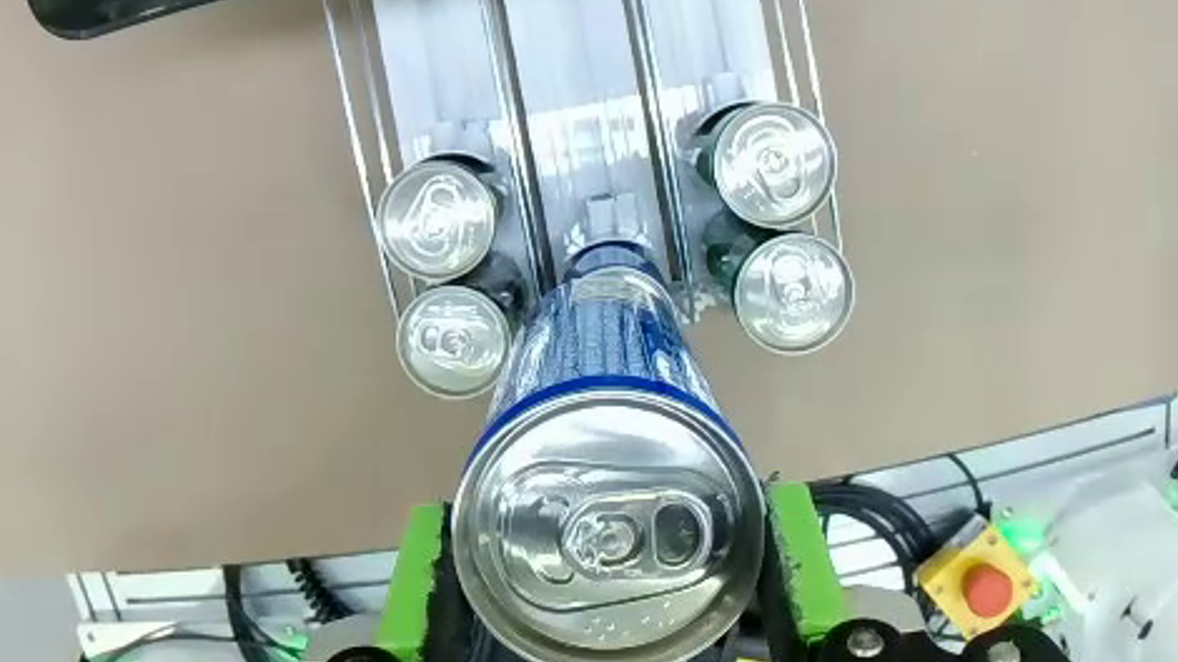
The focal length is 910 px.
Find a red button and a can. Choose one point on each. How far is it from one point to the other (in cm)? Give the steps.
Red button: pixel (988, 593), depth ≈ 59.2 cm
Can: pixel (610, 497), depth ≈ 13.3 cm
Difference in the image plane ≈ 37.3 cm
Depth difference = 59.2 − 13.3 = 45.9 cm
Total distance = √(difference in the image plane² + depth difference²) = √(37.3² + 45.9²) = 59.1 cm
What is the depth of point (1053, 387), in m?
0.515
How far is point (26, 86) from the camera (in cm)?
51.5
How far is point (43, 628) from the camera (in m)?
1.654
